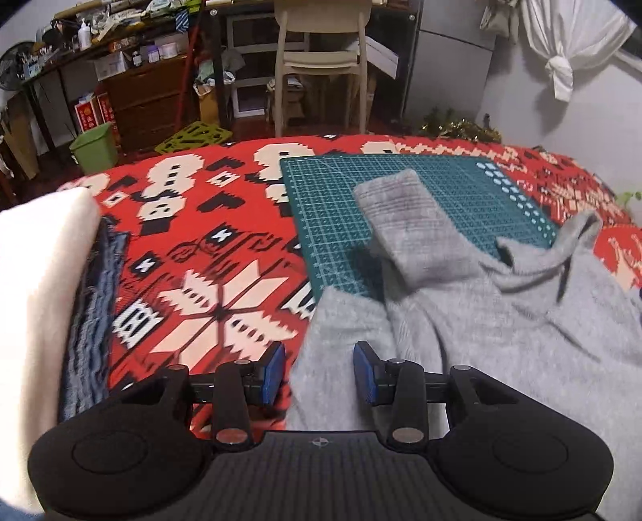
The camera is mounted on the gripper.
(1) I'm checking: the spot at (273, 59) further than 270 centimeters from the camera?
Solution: Nope
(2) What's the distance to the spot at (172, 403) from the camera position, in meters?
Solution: The spot at (172, 403) sits about 0.070 meters away.
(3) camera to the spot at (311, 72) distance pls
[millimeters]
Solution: Roughly 956 millimeters.
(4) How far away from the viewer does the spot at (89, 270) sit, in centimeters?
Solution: Approximately 17.0 centimeters.
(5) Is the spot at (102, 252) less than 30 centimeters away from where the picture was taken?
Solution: Yep
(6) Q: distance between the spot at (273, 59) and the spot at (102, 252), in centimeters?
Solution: approx 169.7 centimeters
